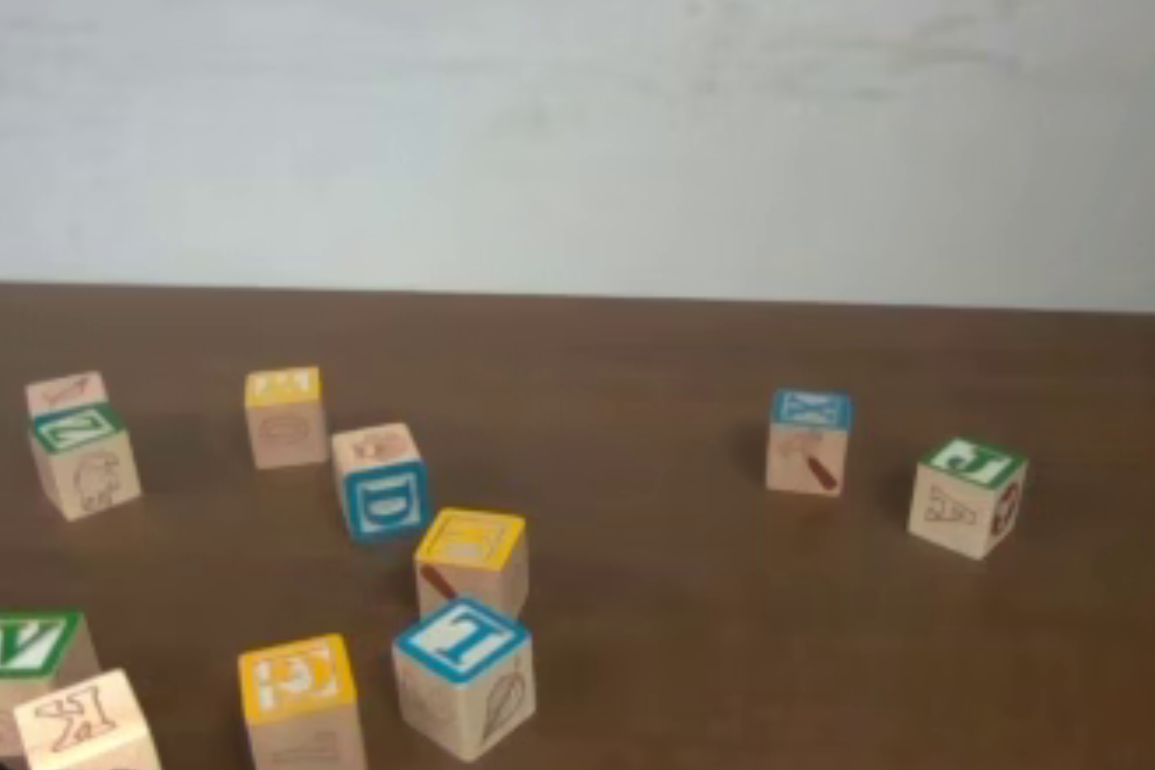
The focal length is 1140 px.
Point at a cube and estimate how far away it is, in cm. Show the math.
Position in the image: (295, 680)
Edges: (249, 727), (356, 706)
Span in pixels = √((356 − 249)² + (727 − 706)²) = 109 px
True span ≈ 2.9 cm
Distance from the camera = focal length × true span ÷ span in pixels = 1140 × 2.9 ÷ 109 = 30.3 cm
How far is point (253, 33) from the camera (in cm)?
59.3
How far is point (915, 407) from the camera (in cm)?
51.6
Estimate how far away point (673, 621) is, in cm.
38.7
